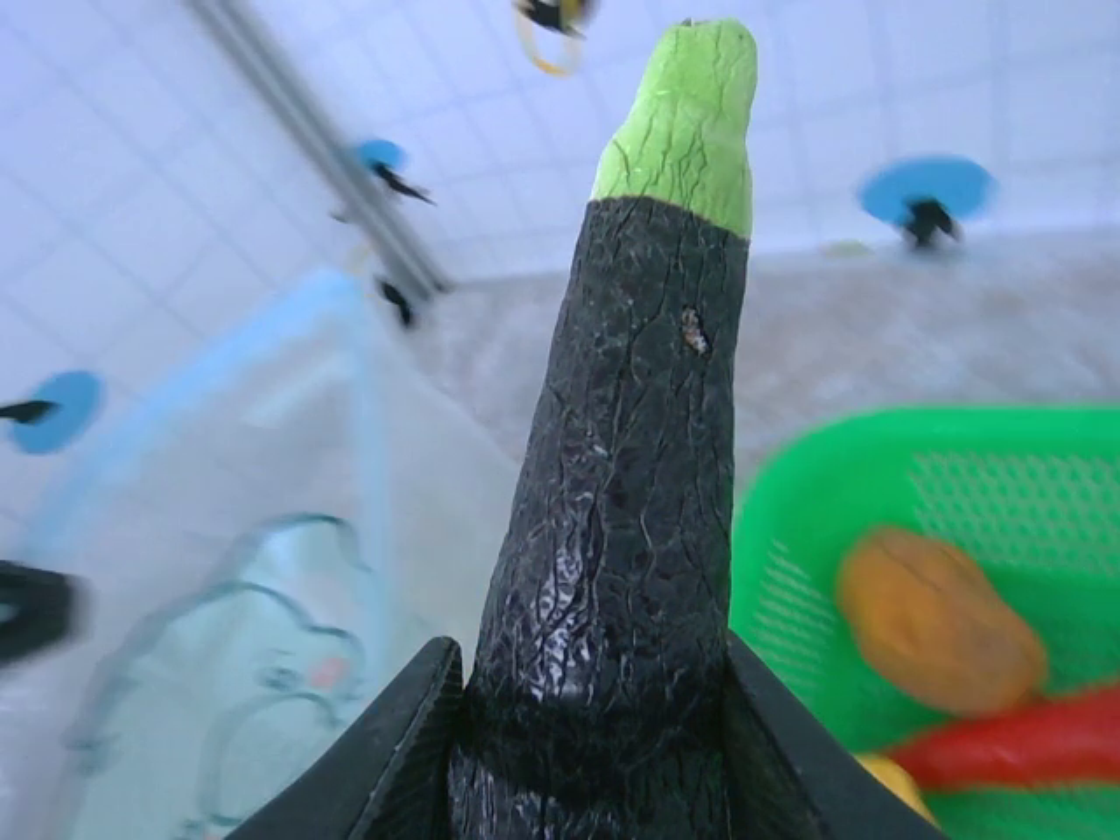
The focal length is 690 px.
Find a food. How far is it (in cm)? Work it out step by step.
Location: (923, 611)
Edge pixels: (882, 674), (988, 582)
Size in pixels = sqrt((988 - 882)^2 + (674 - 582)^2) = 140 px
Physical size: about 5.9 cm
Distance = focal length * physical size / size in pixels = 690 * 5.9 / 140 = 29.1 cm
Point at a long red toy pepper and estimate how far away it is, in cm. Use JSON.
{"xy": [1059, 742], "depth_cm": 25.9}
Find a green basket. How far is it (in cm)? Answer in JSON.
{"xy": [1017, 485], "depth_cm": 29.4}
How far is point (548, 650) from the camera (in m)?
0.071
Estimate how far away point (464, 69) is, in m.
0.603
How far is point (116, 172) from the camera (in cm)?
60.5
